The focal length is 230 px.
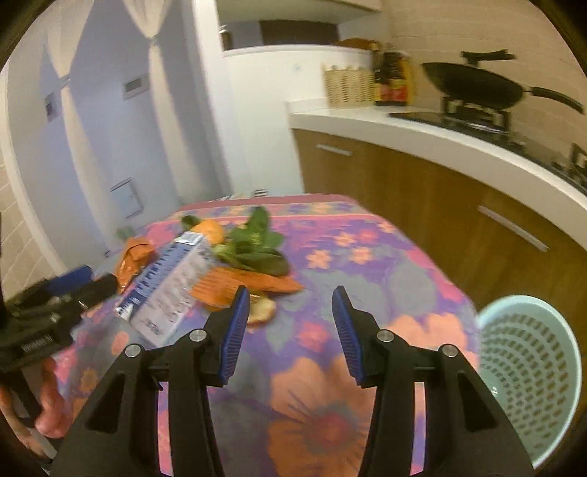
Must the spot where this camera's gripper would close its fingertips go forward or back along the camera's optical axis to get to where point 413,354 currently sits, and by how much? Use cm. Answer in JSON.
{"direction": "back", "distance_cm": 6.5}

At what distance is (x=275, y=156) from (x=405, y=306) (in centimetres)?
67.2

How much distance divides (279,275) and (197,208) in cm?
30.5

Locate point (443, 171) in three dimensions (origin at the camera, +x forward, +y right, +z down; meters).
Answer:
(0.323, 0.267, -0.118)

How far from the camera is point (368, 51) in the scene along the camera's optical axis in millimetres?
644

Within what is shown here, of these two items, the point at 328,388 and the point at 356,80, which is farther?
the point at 356,80

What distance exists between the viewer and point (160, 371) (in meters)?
0.058

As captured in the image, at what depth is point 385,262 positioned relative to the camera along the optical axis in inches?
9.32

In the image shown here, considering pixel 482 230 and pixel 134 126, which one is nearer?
pixel 482 230

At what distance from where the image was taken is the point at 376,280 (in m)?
0.222

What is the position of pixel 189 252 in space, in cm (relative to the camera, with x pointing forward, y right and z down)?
(22.4, -10.9, 1.5)

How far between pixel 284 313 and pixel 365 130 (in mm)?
419

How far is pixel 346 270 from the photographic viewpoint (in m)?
0.241

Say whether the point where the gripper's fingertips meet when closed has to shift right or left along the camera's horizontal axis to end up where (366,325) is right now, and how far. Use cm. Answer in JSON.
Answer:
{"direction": "right", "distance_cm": 2.9}

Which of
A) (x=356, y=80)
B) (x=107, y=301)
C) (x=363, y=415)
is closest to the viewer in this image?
(x=363, y=415)

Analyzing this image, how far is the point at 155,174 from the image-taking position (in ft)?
5.678

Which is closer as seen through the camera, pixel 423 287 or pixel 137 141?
pixel 423 287

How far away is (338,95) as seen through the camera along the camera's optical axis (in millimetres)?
649

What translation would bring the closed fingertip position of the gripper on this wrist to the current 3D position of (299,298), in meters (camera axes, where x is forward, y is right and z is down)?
(0.094, 0.006, 0.024)

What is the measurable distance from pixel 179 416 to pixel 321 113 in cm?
69.2

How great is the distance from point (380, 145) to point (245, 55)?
49.8cm

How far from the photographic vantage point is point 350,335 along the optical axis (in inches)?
3.18

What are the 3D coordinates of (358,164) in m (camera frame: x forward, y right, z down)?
(0.525, 0.163, -0.183)

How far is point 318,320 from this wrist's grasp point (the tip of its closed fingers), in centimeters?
8.3

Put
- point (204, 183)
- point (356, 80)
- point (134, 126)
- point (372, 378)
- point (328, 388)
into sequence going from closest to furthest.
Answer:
point (372, 378), point (328, 388), point (356, 80), point (204, 183), point (134, 126)

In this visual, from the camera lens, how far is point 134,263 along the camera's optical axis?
0.954 ft

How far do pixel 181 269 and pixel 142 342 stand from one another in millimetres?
106
